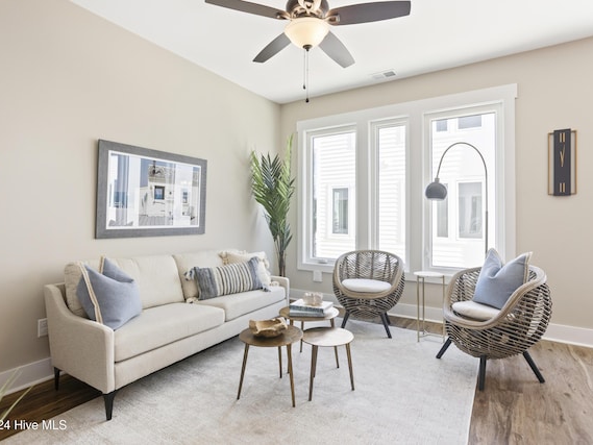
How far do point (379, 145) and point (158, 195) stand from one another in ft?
8.90

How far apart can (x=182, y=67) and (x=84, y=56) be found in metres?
1.02

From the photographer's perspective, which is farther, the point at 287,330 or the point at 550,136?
the point at 550,136

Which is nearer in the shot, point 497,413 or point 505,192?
point 497,413

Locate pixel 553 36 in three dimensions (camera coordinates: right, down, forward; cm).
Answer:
(241, -173, 323)

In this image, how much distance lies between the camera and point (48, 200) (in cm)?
276

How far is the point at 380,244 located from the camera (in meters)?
4.46

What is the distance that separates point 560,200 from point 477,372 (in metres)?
1.90

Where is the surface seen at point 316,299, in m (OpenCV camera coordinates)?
(0.16, 0.62, 2.86)

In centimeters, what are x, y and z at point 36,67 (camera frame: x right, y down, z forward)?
(-193, -116, 269)

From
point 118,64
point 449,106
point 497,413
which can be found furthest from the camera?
point 449,106

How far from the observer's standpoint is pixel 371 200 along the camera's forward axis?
4.50 metres

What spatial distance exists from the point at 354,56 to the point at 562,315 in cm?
332

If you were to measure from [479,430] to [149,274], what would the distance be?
2.69 metres

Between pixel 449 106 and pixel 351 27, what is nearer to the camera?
pixel 351 27

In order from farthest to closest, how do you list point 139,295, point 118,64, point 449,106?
1. point 449,106
2. point 118,64
3. point 139,295

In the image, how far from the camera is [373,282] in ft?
12.3

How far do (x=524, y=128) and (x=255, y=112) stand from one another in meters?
3.20

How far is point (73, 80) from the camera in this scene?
2.90 m

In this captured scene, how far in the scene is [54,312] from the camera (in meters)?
2.48

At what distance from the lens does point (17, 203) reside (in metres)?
2.59

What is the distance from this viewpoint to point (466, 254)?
3.92 meters

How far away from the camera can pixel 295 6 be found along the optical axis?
7.04ft
